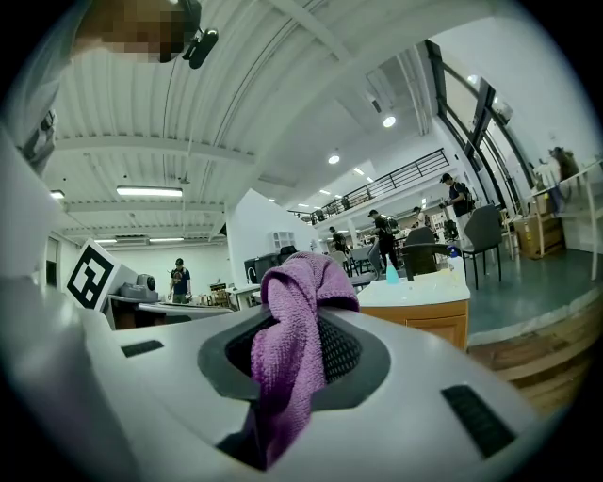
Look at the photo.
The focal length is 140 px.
Prompt: what is distance of the point at column 421, row 179 to the camera
[metres]
Response: 4.39 m.

Prompt: What distance separates the point at column 300, row 147 from the camera in metres?
Response: 4.23 m.

Prompt: what depth is the point at column 360, row 243 at
[metres]
Response: 5.85 m.

Prompt: Which is the more faraway one, the point at column 334, row 191 or the point at column 222, row 221?
Response: The point at column 334, row 191.

Prompt: I need to know which of the point at column 202, row 144 and the point at column 350, row 306 is farther from the camera.
Response: The point at column 202, row 144.

Prompt: The point at column 334, row 191 from the point at column 222, row 221, distance in metres?
Response: 4.96 m.

